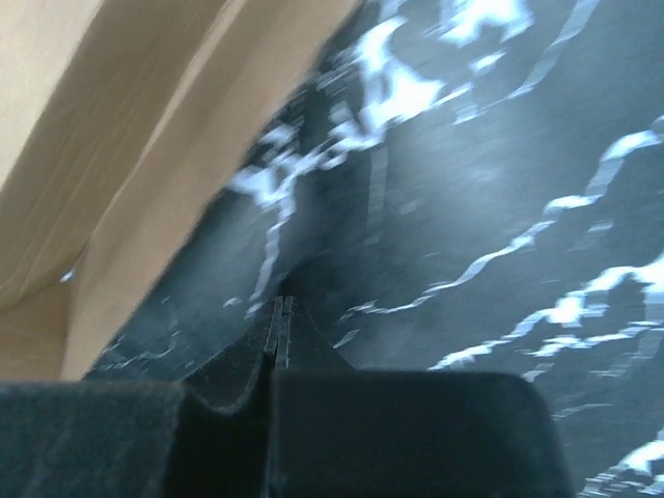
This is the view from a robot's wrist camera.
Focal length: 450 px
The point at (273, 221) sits 5.8 in from the camera.
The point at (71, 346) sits 5.7 in from the camera.
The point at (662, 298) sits 5.8 in from the camera.
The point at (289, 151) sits 5.6 in from the camera.
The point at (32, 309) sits 5.3 in from the camera.
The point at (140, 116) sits 4.9 in from the camera.
